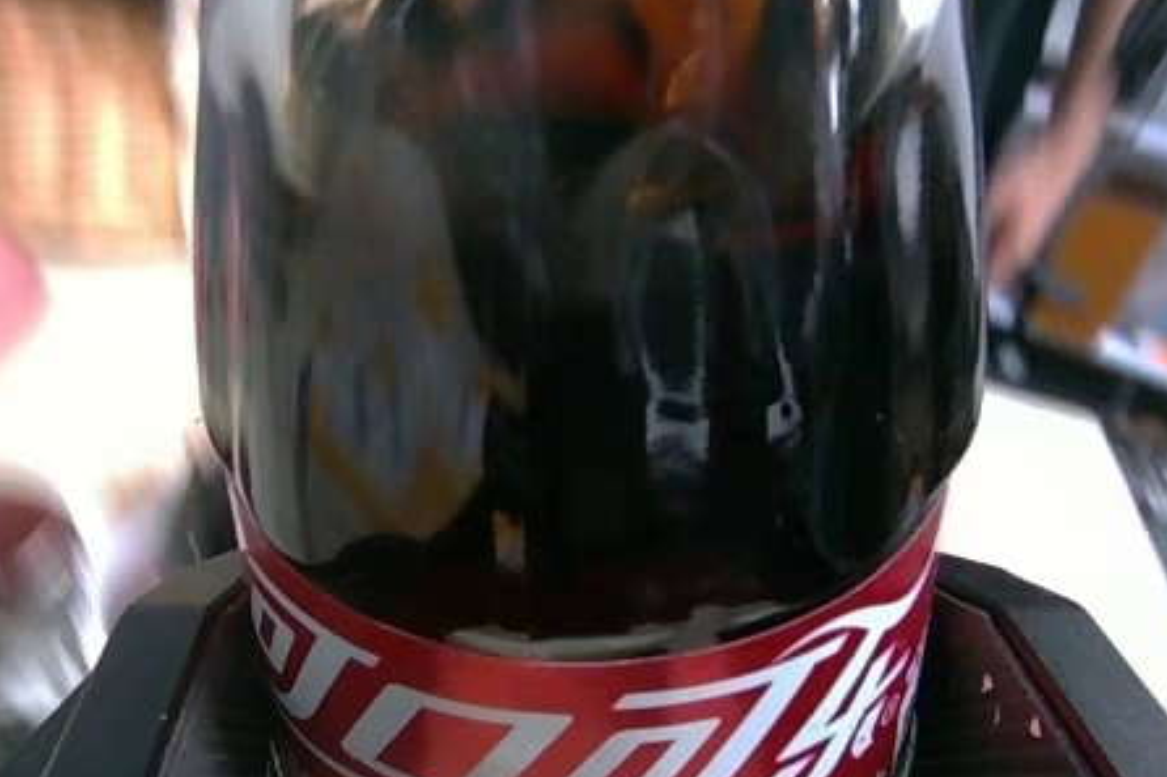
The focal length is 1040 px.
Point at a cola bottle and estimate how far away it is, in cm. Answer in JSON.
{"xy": [663, 639], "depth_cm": 5.8}
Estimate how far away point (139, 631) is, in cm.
7.5
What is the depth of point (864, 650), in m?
0.065
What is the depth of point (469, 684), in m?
0.061
